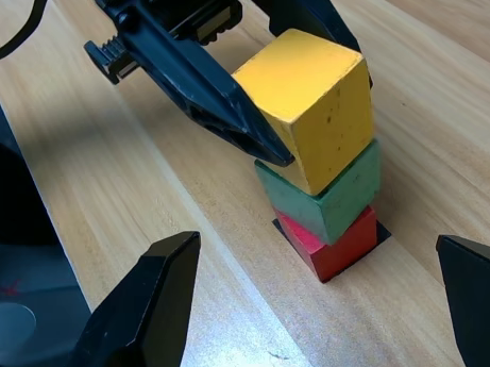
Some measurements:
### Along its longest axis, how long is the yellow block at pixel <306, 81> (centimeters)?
6.0 cm.

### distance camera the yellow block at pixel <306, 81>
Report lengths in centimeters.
15.1 cm.

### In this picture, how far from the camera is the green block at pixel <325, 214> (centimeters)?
18.5 cm.

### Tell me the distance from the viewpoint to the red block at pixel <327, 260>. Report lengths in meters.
0.220 m.

